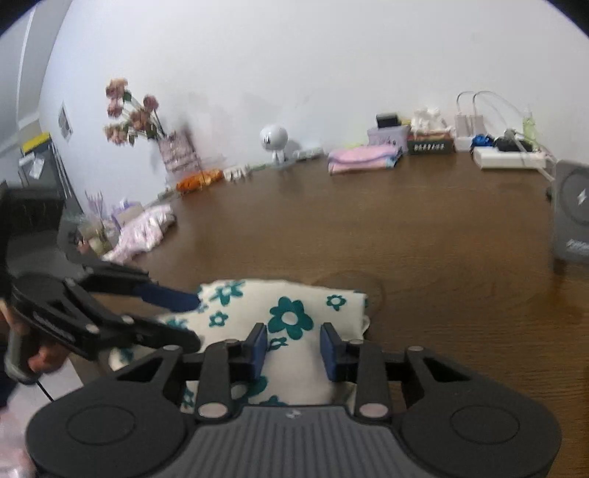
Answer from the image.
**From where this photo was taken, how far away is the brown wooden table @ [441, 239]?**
262 mm

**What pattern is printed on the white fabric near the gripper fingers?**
Teal flowers

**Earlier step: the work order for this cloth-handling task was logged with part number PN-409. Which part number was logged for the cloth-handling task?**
The part number logged was PN-409.

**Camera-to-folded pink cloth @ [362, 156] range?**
525 mm

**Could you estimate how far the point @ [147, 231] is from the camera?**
550 mm

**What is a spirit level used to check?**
A spirit level is used to check whether a surface is perfectly horizontal or vertical.

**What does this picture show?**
A black gripper is at a white cloth with teal flowers on a brown table, with another black gripper reaching in from the left.

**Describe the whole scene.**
A large brown table stands against a pale wall, with a flower-printed white cloth at its near edge by black gripper fingers. Along the far side are a pink cloth, a small white rounded device, a vase of pinkish flowers, and some boxes and cables. Another black gripper comes in from the left, with part of a hand visible near it.

